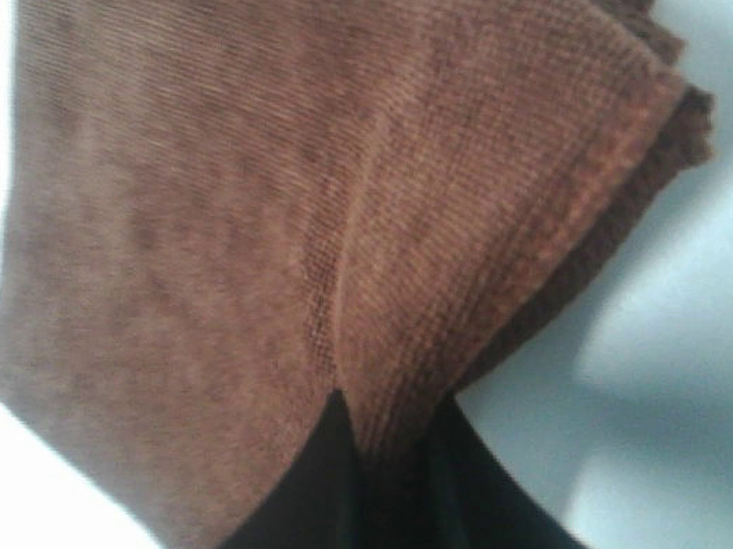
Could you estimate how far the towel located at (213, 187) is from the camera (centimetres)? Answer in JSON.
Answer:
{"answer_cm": 14.2}
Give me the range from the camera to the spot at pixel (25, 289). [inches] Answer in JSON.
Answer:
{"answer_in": 7.4}
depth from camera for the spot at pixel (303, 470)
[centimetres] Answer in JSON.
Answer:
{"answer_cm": 9.0}
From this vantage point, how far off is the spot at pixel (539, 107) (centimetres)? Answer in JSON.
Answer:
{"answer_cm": 8.9}
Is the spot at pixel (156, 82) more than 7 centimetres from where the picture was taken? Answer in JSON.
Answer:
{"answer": true}
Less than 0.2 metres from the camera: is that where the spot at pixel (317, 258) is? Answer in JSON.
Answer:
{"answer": true}
